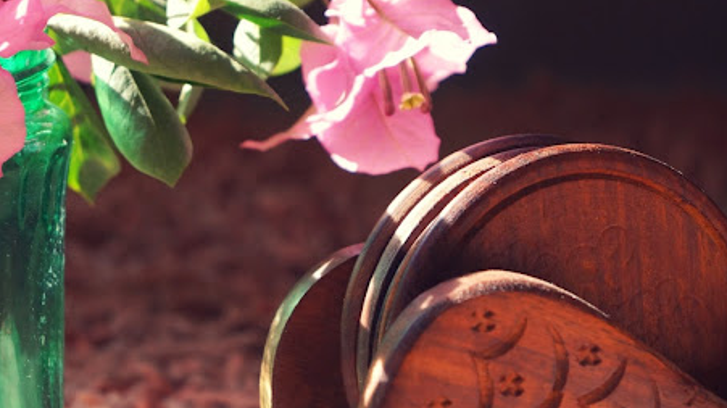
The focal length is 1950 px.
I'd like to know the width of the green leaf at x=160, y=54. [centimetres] approx. 2.8cm
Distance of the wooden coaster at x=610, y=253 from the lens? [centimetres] approx. 48.2cm
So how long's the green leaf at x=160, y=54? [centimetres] approx. 6.0cm
